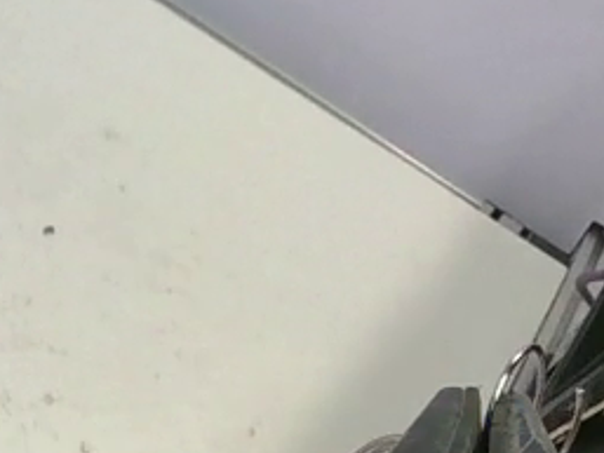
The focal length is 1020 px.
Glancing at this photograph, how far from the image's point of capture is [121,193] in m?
0.69

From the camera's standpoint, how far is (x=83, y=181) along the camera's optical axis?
2.256 ft

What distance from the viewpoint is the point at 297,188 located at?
2.523 feet

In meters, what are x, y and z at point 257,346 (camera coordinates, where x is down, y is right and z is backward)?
(0.073, -0.024, -0.628)

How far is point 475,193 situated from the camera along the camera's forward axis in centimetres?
90.6

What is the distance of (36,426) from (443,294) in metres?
0.31

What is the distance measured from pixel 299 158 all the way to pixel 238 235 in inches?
4.73

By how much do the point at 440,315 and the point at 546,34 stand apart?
0.864 ft

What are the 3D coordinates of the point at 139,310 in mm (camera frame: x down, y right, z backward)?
(50, -89, -617)

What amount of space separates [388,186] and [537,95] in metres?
0.15

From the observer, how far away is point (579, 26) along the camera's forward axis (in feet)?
2.64

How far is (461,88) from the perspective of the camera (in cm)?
87.4

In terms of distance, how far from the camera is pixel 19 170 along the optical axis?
26.51 inches

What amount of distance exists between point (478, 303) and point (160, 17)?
0.35m

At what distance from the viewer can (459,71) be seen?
869 millimetres

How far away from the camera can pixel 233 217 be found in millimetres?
716

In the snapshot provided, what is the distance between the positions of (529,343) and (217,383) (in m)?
0.25

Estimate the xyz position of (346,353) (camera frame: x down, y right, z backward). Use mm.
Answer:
(81, 30, -652)
